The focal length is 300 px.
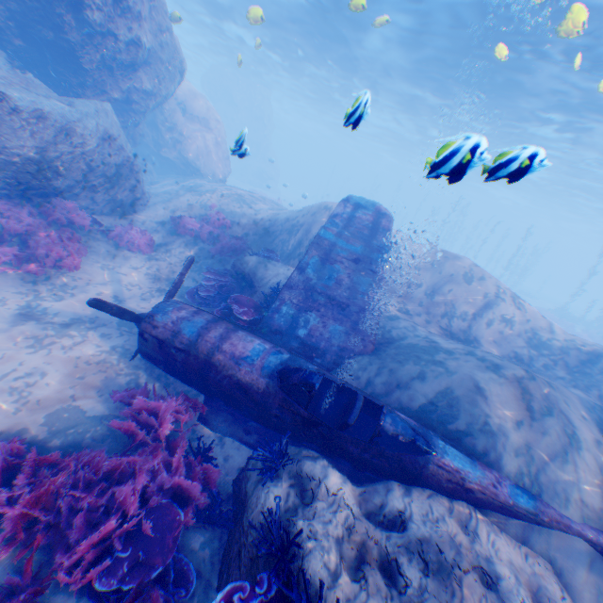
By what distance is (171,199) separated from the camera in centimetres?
1420

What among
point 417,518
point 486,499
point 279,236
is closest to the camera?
point 417,518

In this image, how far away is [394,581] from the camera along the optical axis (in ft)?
10.7

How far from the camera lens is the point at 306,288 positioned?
7652 mm

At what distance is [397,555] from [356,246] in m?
6.75

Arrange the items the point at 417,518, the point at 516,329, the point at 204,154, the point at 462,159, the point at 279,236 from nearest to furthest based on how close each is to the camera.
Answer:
the point at 462,159 → the point at 417,518 → the point at 516,329 → the point at 279,236 → the point at 204,154

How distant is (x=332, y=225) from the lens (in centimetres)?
883

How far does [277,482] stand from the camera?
13.4 feet

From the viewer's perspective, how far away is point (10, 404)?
4746mm

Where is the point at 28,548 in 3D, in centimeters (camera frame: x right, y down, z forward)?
(-305, 277, 337)

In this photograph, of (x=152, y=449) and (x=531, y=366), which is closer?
(x=152, y=449)

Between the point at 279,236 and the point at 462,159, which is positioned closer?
the point at 462,159

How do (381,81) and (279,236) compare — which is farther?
(381,81)

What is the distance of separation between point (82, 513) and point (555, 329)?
1145cm

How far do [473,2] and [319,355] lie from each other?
16.7 meters

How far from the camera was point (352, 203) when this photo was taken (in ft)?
30.7

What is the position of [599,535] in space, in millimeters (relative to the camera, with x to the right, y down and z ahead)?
(3991, 3134, 4035)

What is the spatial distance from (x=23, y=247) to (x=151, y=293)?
322 cm

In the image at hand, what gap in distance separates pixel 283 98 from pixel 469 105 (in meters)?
31.2

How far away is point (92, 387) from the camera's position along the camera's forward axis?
5555 millimetres

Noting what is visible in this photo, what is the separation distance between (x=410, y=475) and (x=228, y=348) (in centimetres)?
354

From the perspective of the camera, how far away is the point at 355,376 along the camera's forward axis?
6293 millimetres

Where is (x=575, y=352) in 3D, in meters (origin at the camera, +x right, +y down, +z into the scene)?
(7.30, 1.37, 8.04)
